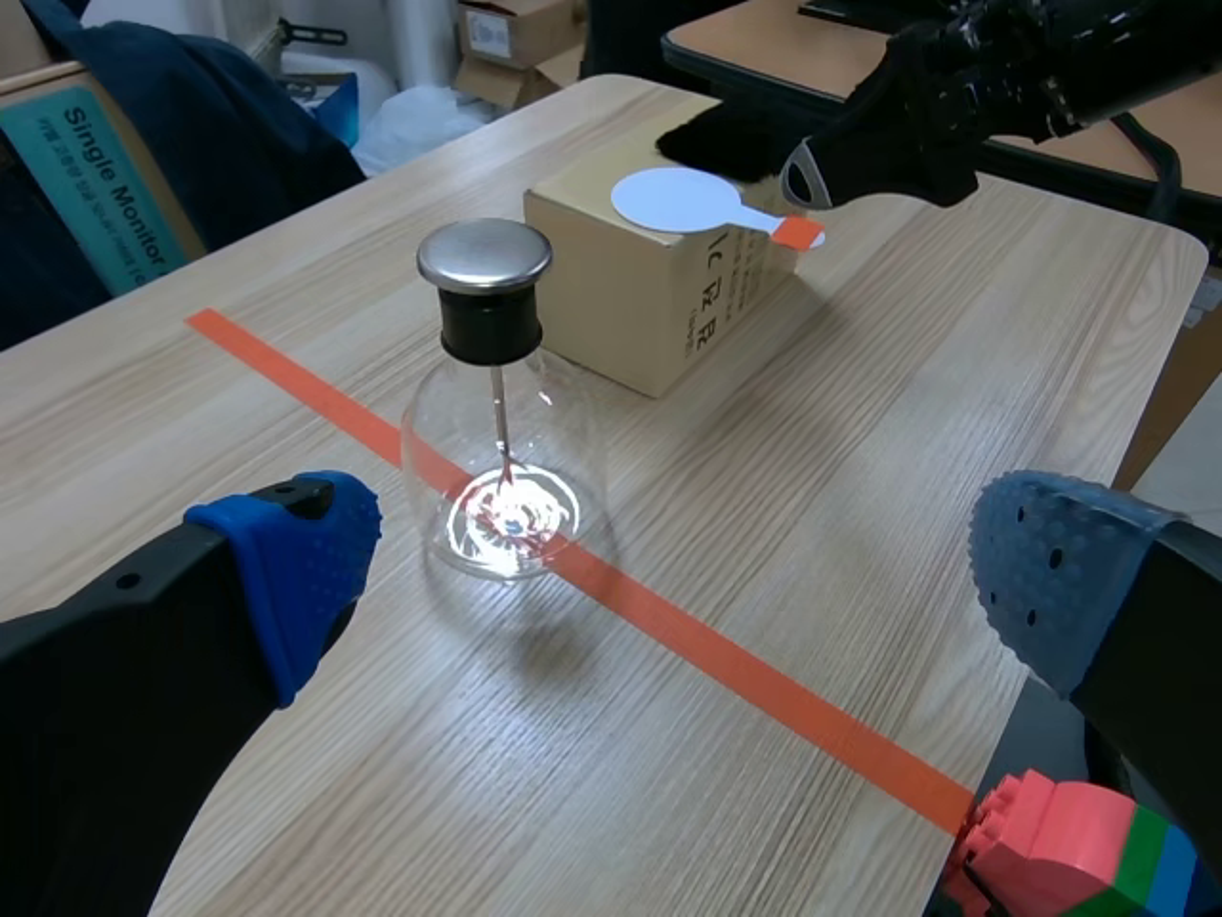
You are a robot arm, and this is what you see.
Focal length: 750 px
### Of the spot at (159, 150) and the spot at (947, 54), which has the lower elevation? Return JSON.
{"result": "spot at (159, 150)"}

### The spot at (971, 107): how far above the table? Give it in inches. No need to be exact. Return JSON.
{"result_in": 7}

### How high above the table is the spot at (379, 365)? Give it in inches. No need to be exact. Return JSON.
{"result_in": 0}

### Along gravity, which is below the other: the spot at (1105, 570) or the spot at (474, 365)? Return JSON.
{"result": "spot at (474, 365)"}

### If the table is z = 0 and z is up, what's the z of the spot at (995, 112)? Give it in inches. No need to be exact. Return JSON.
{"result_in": 7}

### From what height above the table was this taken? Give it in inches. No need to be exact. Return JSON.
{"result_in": 12}

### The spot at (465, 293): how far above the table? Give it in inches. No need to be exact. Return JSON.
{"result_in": 6}

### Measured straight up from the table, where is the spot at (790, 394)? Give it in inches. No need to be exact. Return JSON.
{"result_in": 0}

